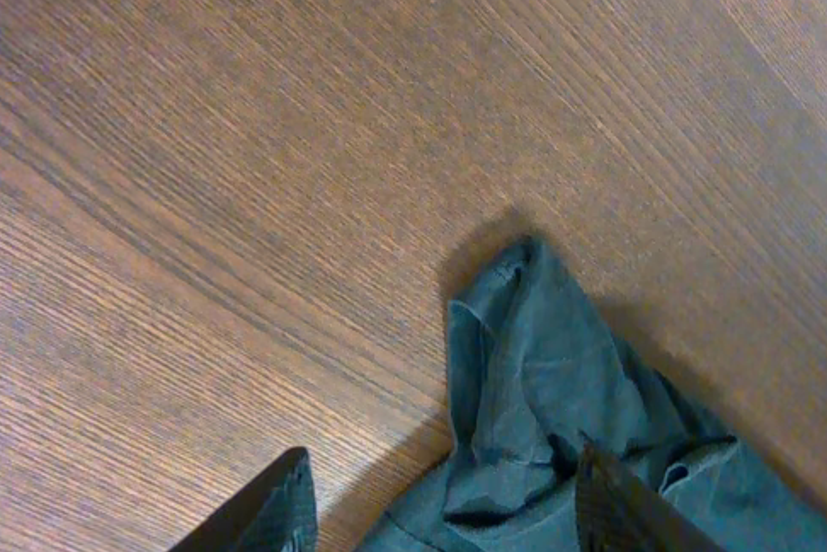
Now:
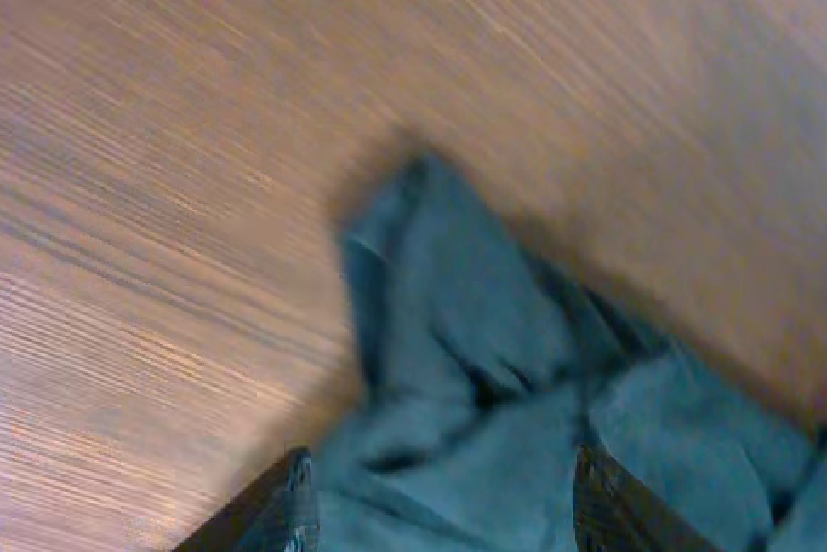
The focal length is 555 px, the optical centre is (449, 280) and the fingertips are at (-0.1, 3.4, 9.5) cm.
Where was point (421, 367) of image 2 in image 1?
[513, 429]
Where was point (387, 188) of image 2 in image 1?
[495, 262]
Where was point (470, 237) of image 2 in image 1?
[566, 313]
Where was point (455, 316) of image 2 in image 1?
[547, 383]
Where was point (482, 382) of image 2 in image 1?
[559, 449]
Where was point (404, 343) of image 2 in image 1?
[499, 404]
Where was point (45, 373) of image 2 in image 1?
[178, 400]
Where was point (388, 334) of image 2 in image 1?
[487, 397]
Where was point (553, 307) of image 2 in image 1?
[632, 386]
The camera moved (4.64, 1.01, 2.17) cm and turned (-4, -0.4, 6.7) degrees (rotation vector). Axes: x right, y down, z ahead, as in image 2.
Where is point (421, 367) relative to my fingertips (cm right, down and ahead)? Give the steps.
Same point in image 1: (513, 429)
Lens distortion: small
Without the rotation = (513, 429) rotated by (4, 0.4, -6.7) degrees = (530, 380)
Disparity in x = 530 − 421 = 109 px
Pixels from centre = 530 − 449 = 81 px
Depth = (focal length × move right − pixels from centre × move ahead) / disparity = (555 × 4.64 − 81 × 2.17) / 109 = (2575.2 − 175.77) / 109 = 2399.43 / 109 = 22.0 cm
Right of the camera = (x − centre x) × depth / focal length = (421 − 449) × 22.0 / 555 = -1.1 cm
Down from the camera = (y − centre y) × depth / focal length = (367 − 280) × 22.0 / 555 = 3.4 cm
Offset = (right, down, depth) − fingertips = (-1.1, 3.4, 22.0) − (-0.1, 3.4, 9.5) = (-1.0, 0.0, 12.5) cm
Between the fingers? no
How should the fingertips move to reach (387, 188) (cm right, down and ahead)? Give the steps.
Same point in image 1: (495, 262)
Lens distortion: small
Without the rotation = (495, 262) rotated by (4, 0.4, -6.7) degrees = (494, 218)
Disparity in x = 494 − 387 = 107 px
Pixels from centre = 494 − 449 = 45 px
Depth = (focal length × move right − pixels from centre × move ahead) / disparity = (555 × 4.64 − 45 × 2.17) / 107 = (2575.2 − 97.65) / 107 = 2477.55 / 107 = 23.2 cm
Right of the camera = (x − centre x) × depth / focal length = (387 − 449) × 23.2 / 555 = -2.6 cm
Down from the camera = (y − centre y) × depth / focal length = (188 − 280) × 23.2 / 555 = -3.8 cm
Offset = (right, down, depth) − fingertips = (-2.6, -3.8, 23.2) − (-0.1, 3.4, 9.5) = (-2.5, -7.2, 13.7) cm
Between the fingers? no
